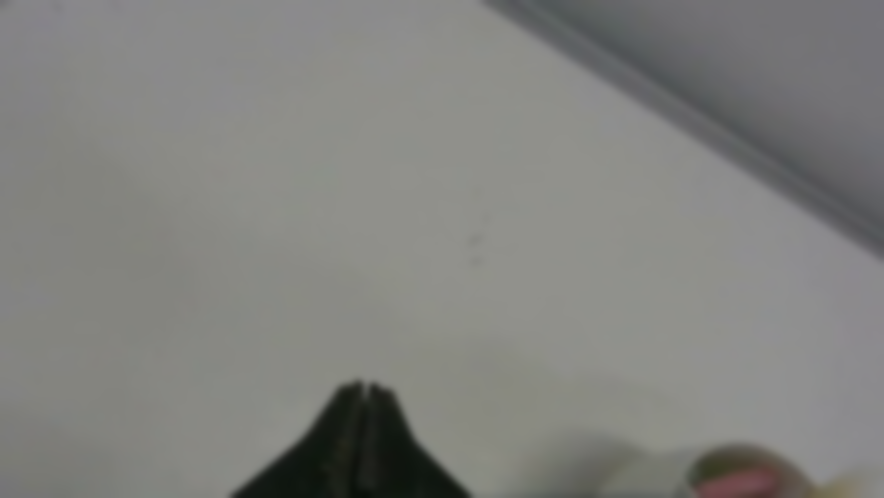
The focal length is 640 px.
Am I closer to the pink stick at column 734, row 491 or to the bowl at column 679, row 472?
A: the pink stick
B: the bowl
B
